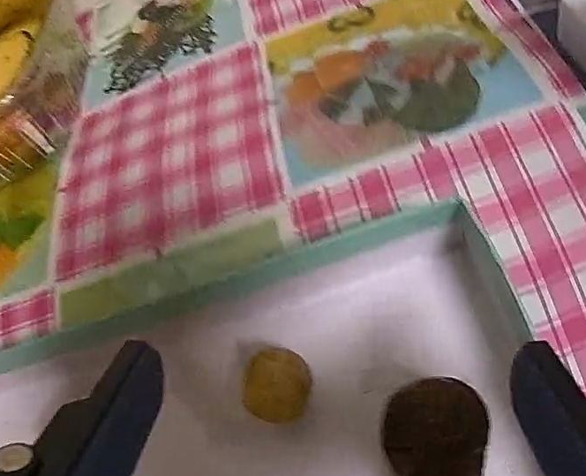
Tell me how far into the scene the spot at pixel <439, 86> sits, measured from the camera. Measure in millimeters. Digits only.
225
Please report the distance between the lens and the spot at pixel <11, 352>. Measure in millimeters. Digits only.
207
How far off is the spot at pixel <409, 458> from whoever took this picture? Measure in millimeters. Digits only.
141
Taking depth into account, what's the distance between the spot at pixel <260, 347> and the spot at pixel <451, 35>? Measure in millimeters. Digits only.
173
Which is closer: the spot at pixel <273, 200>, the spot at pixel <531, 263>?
spot at pixel <531, 263>
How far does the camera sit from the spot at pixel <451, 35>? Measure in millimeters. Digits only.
246
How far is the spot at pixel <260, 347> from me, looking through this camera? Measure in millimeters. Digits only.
200
